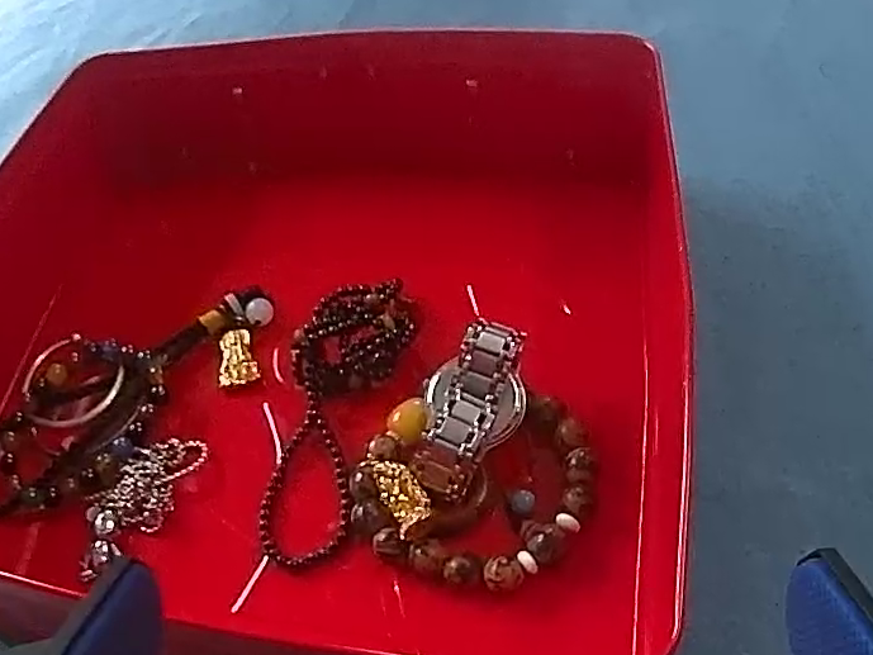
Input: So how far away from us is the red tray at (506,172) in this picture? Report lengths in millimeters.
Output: roughly 328 mm
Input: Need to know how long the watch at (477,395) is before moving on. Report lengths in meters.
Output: roughly 0.053 m
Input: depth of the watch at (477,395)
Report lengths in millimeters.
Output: roughly 236 mm
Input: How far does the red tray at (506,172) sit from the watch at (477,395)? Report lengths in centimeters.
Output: roughly 12.8 cm
